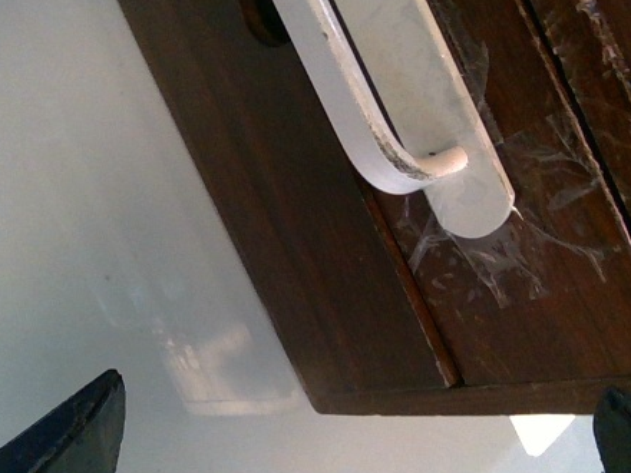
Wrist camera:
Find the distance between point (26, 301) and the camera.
Maybe 25.2 cm.

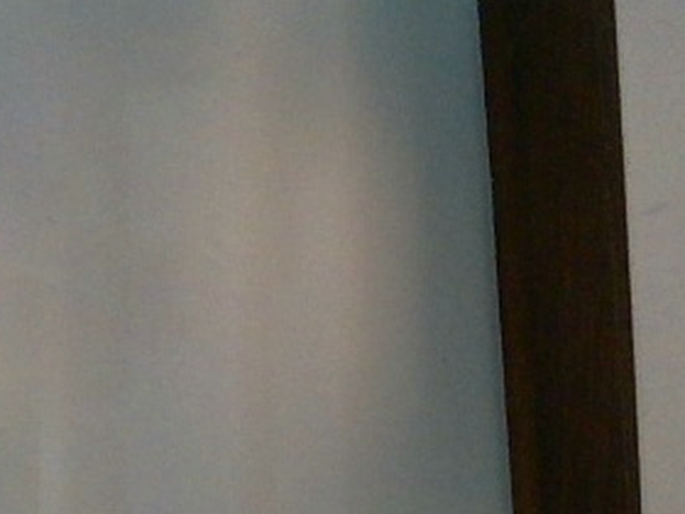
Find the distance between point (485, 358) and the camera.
Maybe 27.8 cm.

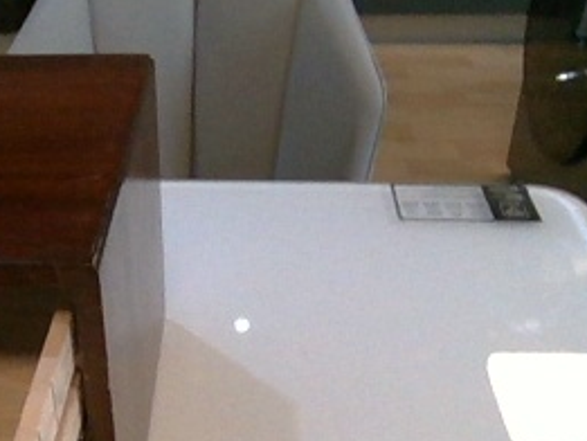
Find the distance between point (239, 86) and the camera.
Maybe 107.9 cm.

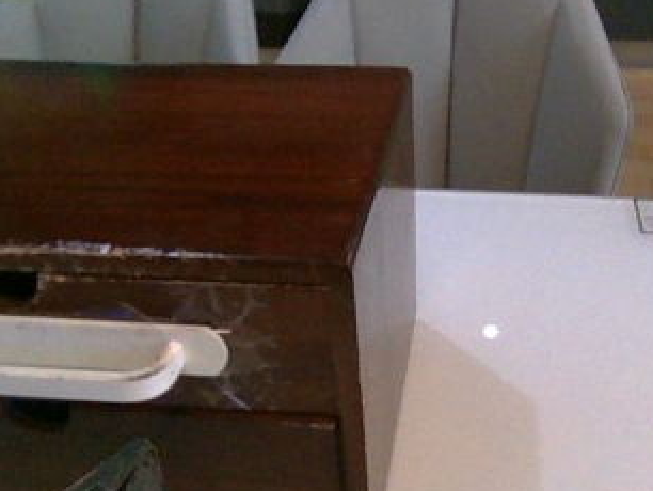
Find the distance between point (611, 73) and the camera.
Maybe 97.2 cm.

